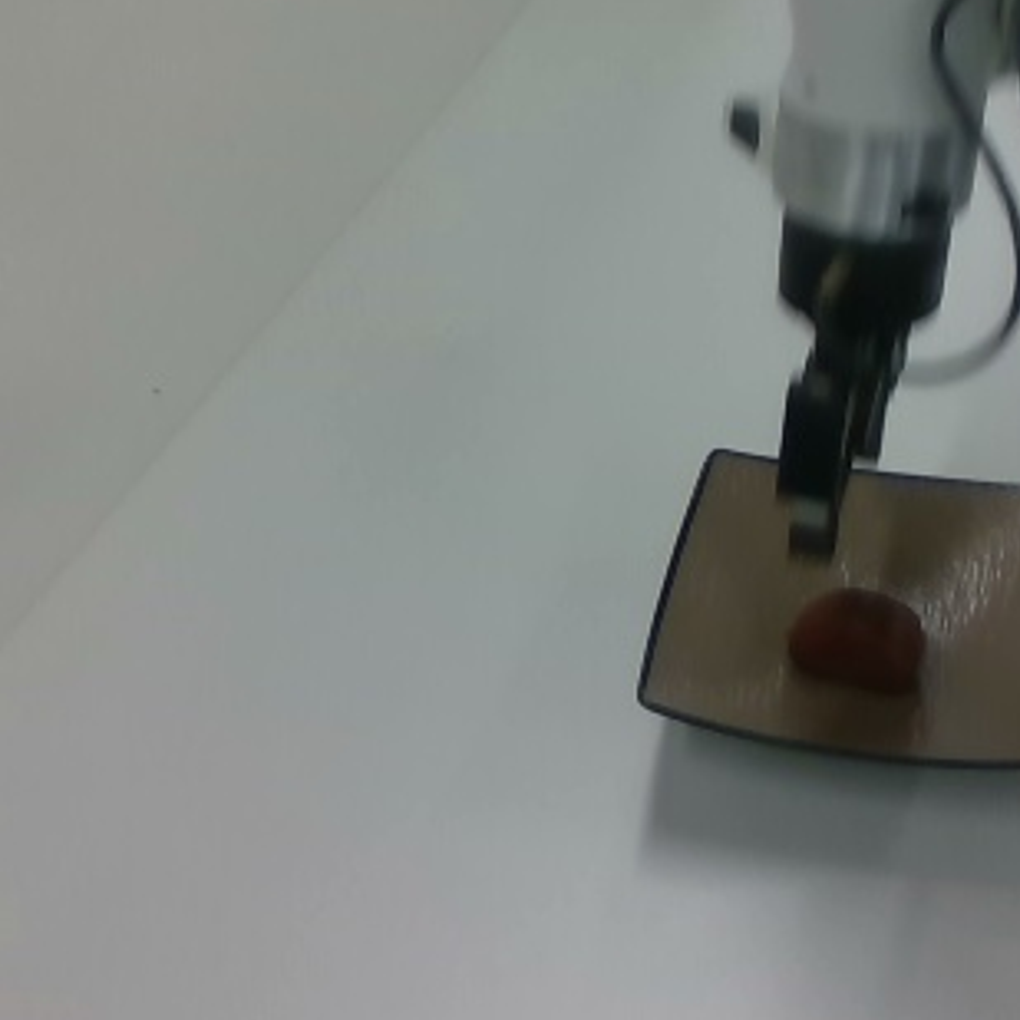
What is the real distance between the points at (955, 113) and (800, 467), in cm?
17.7
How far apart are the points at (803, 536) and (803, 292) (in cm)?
11.6
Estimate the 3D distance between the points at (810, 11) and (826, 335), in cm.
14.7
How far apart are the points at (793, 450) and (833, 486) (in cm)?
2.4
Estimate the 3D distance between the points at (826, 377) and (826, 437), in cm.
2.7
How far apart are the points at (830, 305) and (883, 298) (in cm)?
2.3
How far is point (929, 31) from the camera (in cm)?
80.7
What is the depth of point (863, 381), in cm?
90.9
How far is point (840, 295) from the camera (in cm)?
87.9
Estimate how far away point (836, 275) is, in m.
0.876
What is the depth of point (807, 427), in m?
0.882
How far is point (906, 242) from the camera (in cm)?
87.1
